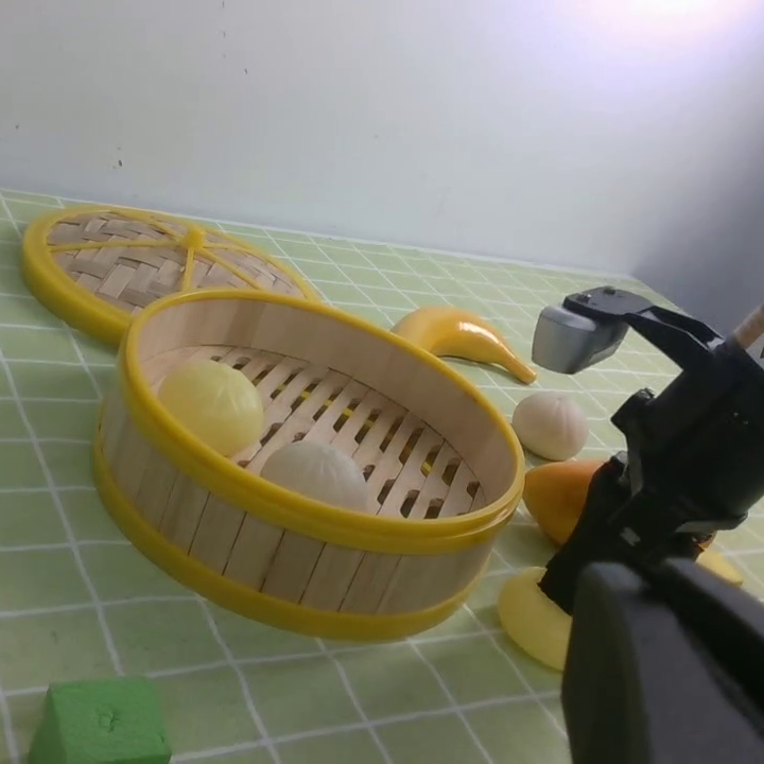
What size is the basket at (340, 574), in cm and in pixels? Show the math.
Physical span ≈ 19.4 cm
Edge pixels: (113, 388), (490, 547)
Apparent span = √((490 − 113)² + (547 − 388)²) = 409 px
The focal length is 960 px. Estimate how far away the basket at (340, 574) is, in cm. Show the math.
Depth = focal length × physical span / apparent span = 960 × 19.4 / 409 = 45.5 cm
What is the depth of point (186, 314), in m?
0.546
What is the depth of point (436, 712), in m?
0.421
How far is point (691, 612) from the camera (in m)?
0.102
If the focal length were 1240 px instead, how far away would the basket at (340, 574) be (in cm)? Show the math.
Depth = focal length × physical span / apparent span = 1240 × 19.4 / 409 = 58.8 cm
